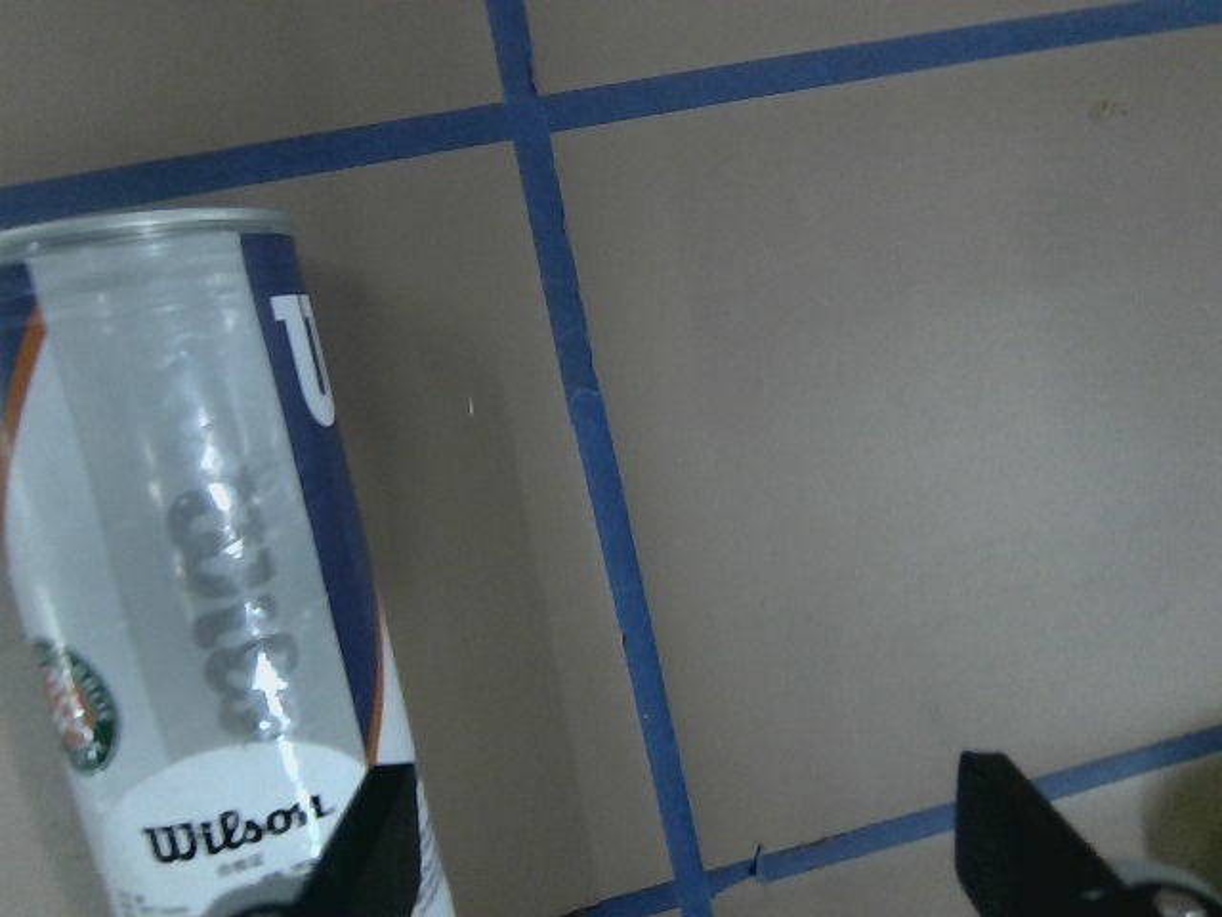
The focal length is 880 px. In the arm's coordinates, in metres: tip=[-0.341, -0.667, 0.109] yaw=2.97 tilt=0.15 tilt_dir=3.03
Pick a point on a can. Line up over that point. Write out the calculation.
Can: at (188, 558)
Where the gripper would land: (604, 626)
Gap right in the image ≈ -0.091 m
Gap up in the image ≈ 0.039 m
Image right, in the arm's axes = (cos(yaw), sin(yaw)) = (cos(2.97), sin(2.97)) = (-0.985, 0.171)
Image up, in the arm's axes = (-sin(yaw), cos(yaw)) = (-0.171, -0.985)
Move = gap right × image right + gap up × image up = -0.091 × (-0.985, 0.171) + 0.039 × (-0.171, -0.985) = (0.083, -0.054) m
New position = tip + move = (-0.341, -0.667) + (0.083, -0.054) = (-0.258, -0.721) m
Length of the move = √(0.083² + (-0.054)²) = 0.099 m
Already lined up (within 0.02 m)? 0.099 ≥ 0.02, so no
